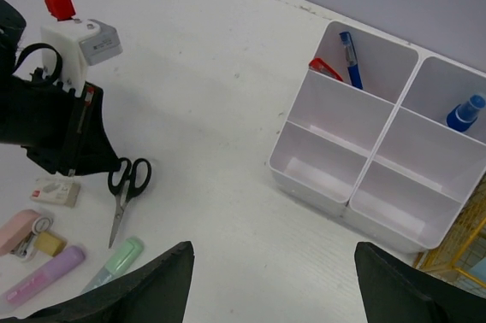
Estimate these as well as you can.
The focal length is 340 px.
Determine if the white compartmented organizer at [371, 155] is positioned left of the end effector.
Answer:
no
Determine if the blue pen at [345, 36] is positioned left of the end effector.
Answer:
no
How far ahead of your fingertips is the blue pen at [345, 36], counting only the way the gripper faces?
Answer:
roughly 25.4 centimetres
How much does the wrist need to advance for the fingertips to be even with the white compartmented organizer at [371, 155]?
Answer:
roughly 16.5 centimetres
